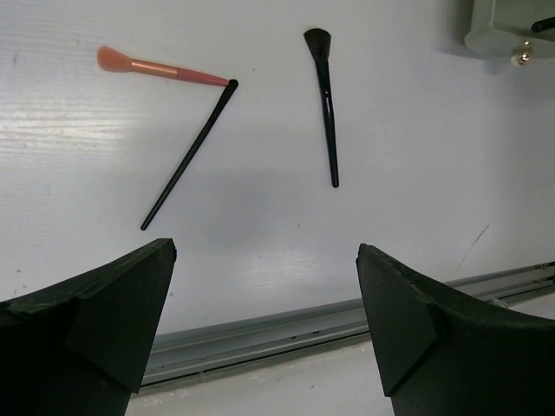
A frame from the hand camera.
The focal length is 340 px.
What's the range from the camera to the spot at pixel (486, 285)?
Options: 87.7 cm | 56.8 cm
56.8 cm
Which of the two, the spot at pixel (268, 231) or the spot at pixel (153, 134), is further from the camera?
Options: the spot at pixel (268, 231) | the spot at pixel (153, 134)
the spot at pixel (268, 231)
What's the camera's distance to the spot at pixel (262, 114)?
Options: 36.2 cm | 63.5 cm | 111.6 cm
36.2 cm
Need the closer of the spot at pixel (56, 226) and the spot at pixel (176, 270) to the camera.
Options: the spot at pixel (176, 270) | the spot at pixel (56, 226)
the spot at pixel (56, 226)
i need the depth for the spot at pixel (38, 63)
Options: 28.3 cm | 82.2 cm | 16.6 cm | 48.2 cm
28.3 cm
